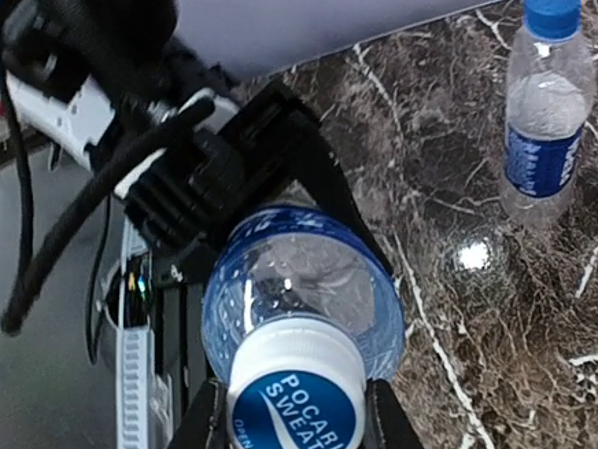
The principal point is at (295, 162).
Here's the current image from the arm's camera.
1. What translation, in cm, carries the fingertip point onto the bottle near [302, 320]? Express it along the camera axes: x right, y down, z forward.
[0.1, -1.9, 0.2]
